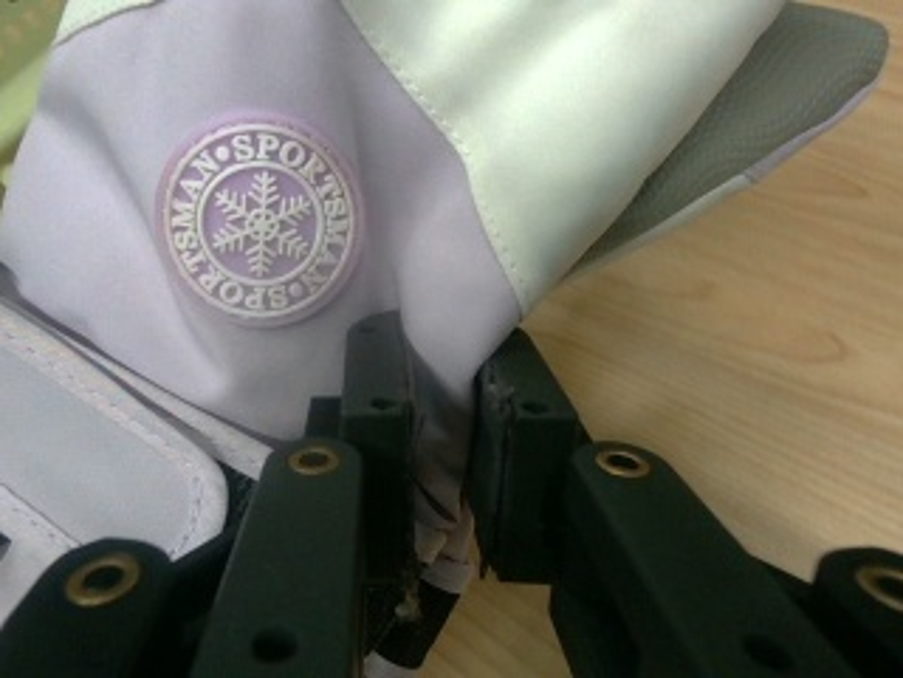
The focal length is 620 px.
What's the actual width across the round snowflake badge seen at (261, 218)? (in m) 0.028 metres
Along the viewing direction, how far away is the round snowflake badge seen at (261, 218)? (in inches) 3.4 inches
